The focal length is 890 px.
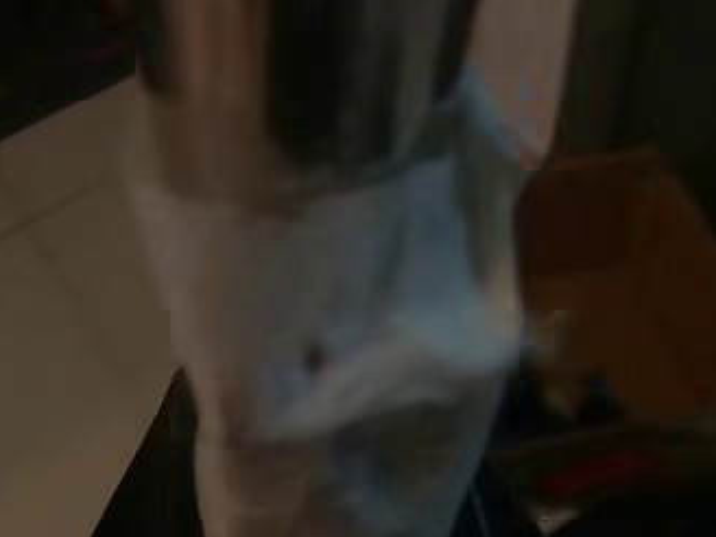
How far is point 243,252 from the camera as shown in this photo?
0.088 metres

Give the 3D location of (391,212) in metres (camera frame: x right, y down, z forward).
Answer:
(0.003, -0.005, 0.087)

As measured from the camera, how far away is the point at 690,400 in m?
1.038

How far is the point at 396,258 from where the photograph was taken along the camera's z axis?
0.090 meters

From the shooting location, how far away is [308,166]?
82mm

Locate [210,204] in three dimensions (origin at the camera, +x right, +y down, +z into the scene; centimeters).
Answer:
(-1.4, -0.6, 8.6)

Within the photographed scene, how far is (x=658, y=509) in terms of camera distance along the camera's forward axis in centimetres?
97.9

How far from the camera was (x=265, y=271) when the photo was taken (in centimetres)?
8.9

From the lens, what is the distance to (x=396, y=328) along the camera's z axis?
0.093m

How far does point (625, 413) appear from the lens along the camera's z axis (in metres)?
1.038

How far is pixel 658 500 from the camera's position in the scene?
0.983 metres

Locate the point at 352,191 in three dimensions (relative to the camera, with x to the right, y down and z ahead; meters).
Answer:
(-0.001, -0.007, 0.085)
